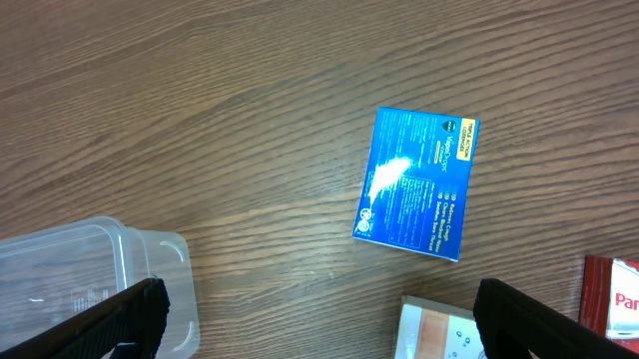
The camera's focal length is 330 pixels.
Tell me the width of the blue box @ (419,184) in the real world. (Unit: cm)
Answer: 8.1 cm
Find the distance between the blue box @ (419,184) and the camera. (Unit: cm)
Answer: 25.9 cm
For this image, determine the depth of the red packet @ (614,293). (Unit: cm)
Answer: 22.0 cm
